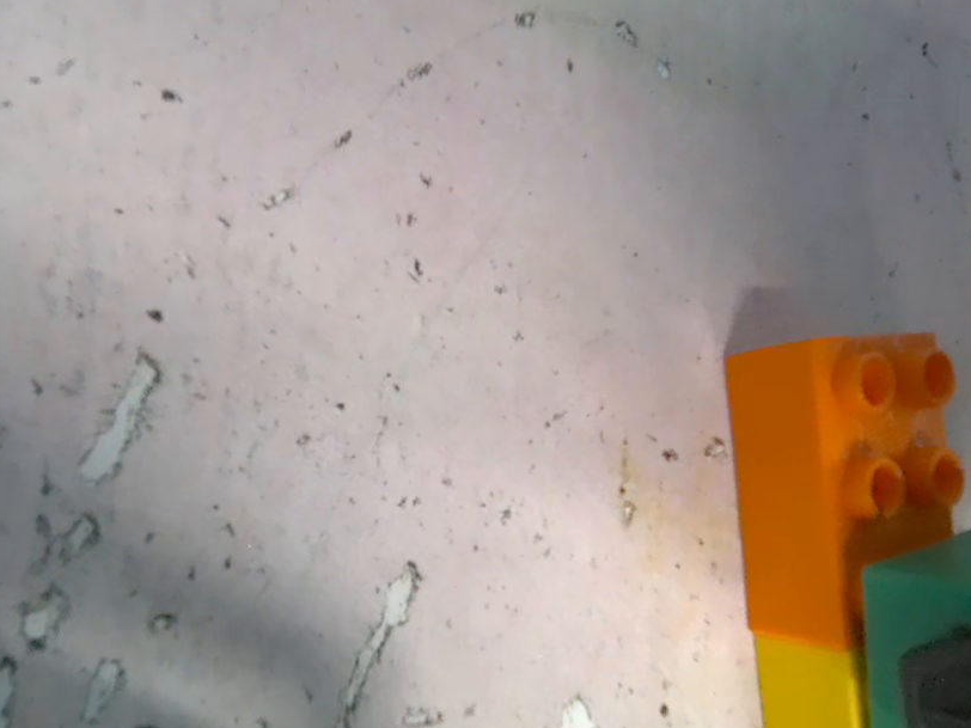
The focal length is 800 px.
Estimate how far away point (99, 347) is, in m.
0.10
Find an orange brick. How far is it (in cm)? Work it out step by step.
Position in the image: (849, 478)
Endpoints: (739, 502), (963, 484)
Apparent size = √((963 − 739)² + (502 − 484)²) = 225 px
Physical size ≈ 3.8 cm
Depth = focal length × physical size / apparent size = 800 × 3.8 / 225 = 13.5 cm
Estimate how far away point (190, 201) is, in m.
0.11
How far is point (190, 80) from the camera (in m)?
0.11
